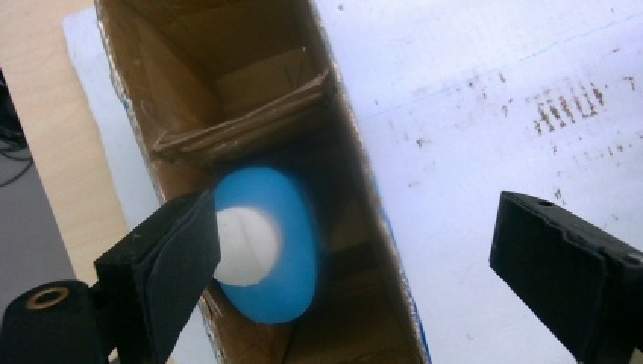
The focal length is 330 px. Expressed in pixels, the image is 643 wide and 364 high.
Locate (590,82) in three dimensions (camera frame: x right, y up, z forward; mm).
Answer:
(264, 98, 320)

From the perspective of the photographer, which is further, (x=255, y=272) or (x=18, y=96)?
(x=18, y=96)

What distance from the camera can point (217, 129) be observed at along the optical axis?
175mm

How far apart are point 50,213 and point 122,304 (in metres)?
1.315

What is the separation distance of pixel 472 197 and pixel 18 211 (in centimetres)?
137.0

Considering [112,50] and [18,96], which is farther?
[18,96]

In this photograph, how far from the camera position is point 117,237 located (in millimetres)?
351

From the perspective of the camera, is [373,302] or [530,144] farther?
[530,144]

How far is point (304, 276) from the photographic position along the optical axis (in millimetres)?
162

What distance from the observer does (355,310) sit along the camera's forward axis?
0.937 feet

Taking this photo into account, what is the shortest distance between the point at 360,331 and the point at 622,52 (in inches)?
14.34

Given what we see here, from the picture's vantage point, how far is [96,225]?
354mm

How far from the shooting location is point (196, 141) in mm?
186

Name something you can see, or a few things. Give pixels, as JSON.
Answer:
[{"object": "cardboard divider", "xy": [243, 114]}]

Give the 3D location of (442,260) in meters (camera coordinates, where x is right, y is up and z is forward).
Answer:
(0.118, -0.077, 0.324)

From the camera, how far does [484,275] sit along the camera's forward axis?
1.059 ft

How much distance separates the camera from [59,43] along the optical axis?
35.3 cm

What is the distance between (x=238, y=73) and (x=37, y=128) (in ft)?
0.783
